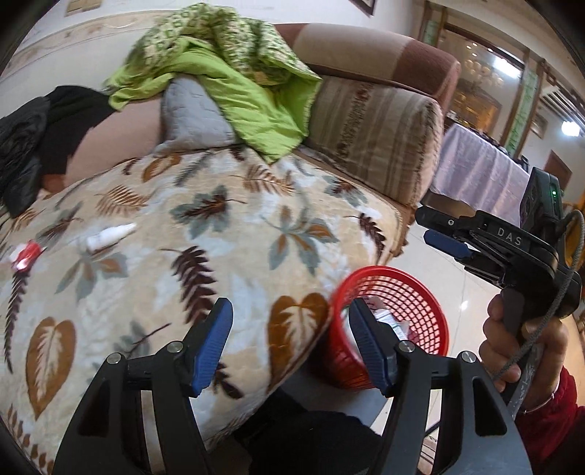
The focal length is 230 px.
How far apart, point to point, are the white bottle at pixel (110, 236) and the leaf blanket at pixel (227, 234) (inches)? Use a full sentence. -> The white bottle at pixel (110, 236) and the leaf blanket at pixel (227, 234) sit about 8.4 in from each other.
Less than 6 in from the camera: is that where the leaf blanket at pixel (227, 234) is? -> No
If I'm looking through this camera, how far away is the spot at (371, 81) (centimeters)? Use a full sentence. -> In camera coordinates, the spot at (371, 81) has a depth of 54.7 cm.
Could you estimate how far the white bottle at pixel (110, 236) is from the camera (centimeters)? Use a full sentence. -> The white bottle at pixel (110, 236) sits 29.0 cm from the camera.
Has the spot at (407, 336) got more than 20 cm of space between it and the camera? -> Yes
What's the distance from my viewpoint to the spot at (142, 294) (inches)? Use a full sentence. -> The camera is separated from the spot at (142, 294) by 9.9 in.
